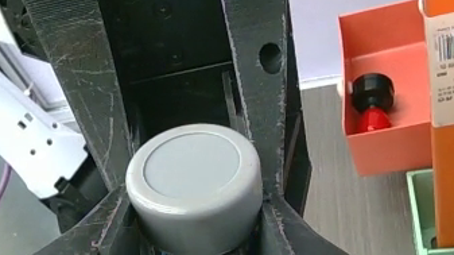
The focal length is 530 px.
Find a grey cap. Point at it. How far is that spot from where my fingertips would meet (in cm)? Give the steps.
Where the fingertips would meet: pixel (201, 202), depth ≈ 14.9 cm
Grey cap: pixel (191, 182), depth ≈ 12.2 cm
Ahead = object depth - fingertip depth = 12.2 - 14.9 = -2.7 cm
Right of the fingertips ≈ -0.2 cm
Down from the fingertips ≈ -0.8 cm
Distance = sqrt(ahead^2 + right^2 + down^2) = sqrt((-2.7)^2 + (-0.2)^2 + (-0.8)^2) = 2.8 cm
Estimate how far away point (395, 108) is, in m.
0.529
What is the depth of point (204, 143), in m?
0.132
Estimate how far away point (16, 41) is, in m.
0.319
